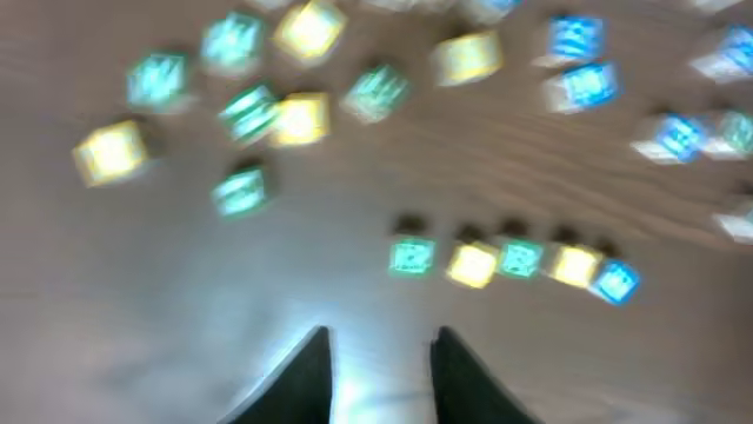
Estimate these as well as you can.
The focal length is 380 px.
Q: If you measured the yellow-faced wooden cube at (x=468, y=54) with a tape, what would you get along its longest side?
1. 56 millimeters
2. 23 millimeters
3. 36 millimeters
A: 1.
Q: Can I get the width of the yellow cube at (x=472, y=269)?
1. 119 millimeters
2. 36 millimeters
3. 218 millimeters
4. 65 millimeters
A: 2.
Q: Say the depth of the yellow cube at (x=472, y=269).
1. 676 millimeters
2. 72 millimeters
3. 152 millimeters
4. 320 millimeters
A: 4.
Q: How far should the jaws open to grab the yellow-faced wooden cube at (x=468, y=54)?
1. 16 millimeters
2. 34 millimeters
3. 8 millimeters
A: 2.
